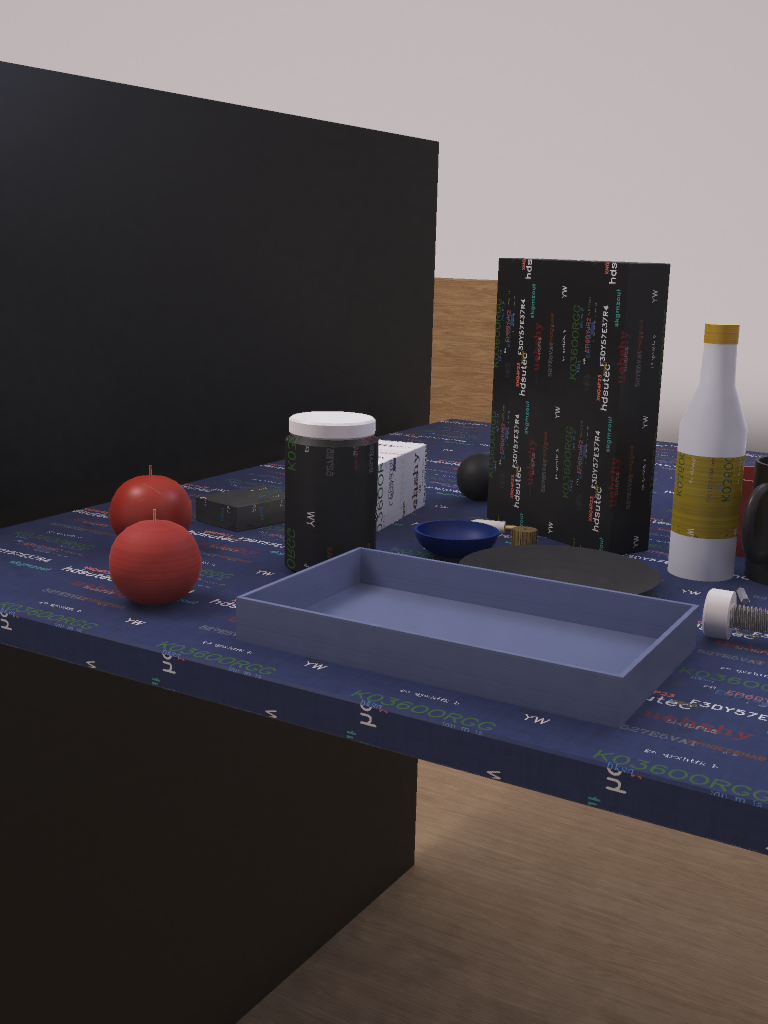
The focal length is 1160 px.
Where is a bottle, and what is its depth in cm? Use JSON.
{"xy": [710, 466], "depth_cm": 104.0}
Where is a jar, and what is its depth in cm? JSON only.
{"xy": [329, 486], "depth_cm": 101.0}
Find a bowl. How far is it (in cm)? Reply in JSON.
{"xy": [455, 531], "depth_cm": 116.7}
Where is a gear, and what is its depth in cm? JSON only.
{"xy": [524, 535], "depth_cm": 114.2}
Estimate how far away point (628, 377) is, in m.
1.102
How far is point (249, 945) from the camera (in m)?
1.789
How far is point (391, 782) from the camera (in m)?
2.124
